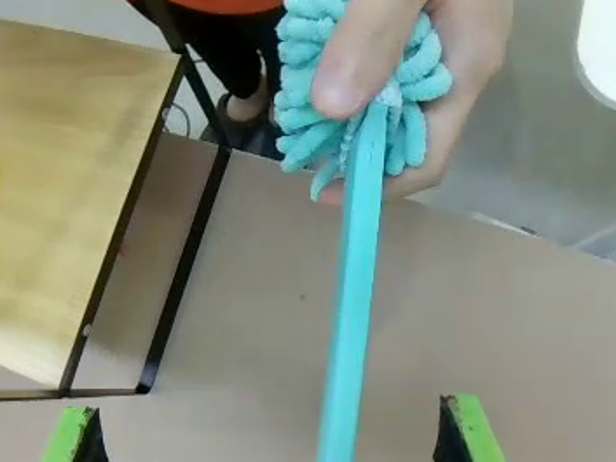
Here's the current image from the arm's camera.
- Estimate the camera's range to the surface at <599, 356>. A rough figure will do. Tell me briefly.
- In this image, the depth of the surface at <599, 356> is roughly 455mm.
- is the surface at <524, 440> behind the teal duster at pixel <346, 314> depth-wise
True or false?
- True.
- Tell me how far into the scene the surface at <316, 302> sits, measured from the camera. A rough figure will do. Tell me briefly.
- The camera sees the surface at <316, 302> at a depth of 471mm.
